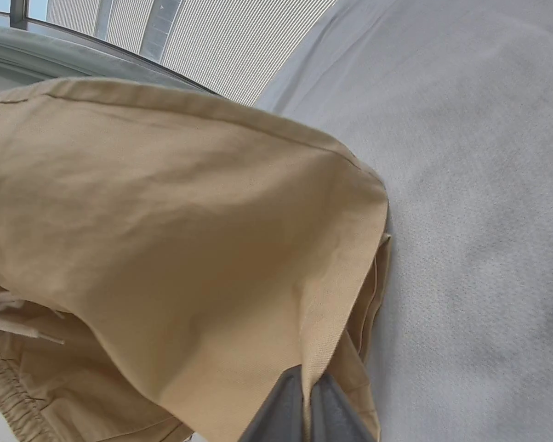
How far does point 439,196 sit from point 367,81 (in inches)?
6.51

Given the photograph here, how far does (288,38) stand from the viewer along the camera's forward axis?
0.928m

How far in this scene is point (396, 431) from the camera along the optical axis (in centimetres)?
7.1

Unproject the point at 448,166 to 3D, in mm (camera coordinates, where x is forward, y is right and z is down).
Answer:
(100, 85, -29)

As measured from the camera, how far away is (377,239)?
112 mm

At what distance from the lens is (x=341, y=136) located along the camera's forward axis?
0.210 meters

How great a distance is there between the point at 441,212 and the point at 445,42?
13.9cm

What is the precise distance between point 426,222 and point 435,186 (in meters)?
0.019

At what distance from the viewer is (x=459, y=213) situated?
87mm

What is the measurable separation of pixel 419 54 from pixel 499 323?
0.196 metres

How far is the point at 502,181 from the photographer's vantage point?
0.237 feet

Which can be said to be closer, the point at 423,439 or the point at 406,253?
the point at 423,439

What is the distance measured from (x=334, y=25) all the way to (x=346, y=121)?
1.317ft

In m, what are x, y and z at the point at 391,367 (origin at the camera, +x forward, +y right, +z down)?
(0.088, 0.051, 0.066)

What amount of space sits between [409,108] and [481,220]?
10.0 centimetres

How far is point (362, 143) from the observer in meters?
0.178

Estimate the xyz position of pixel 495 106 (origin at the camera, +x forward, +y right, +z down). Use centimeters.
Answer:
(8.3, 10.5, -6.0)

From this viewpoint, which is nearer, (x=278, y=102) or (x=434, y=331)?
(x=434, y=331)

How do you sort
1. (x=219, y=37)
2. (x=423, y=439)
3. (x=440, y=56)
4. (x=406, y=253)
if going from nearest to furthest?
(x=423, y=439) → (x=406, y=253) → (x=440, y=56) → (x=219, y=37)

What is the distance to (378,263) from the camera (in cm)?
11.5

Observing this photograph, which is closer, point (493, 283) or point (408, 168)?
point (493, 283)

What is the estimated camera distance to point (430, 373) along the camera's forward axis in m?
0.072

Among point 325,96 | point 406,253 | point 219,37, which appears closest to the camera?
point 406,253
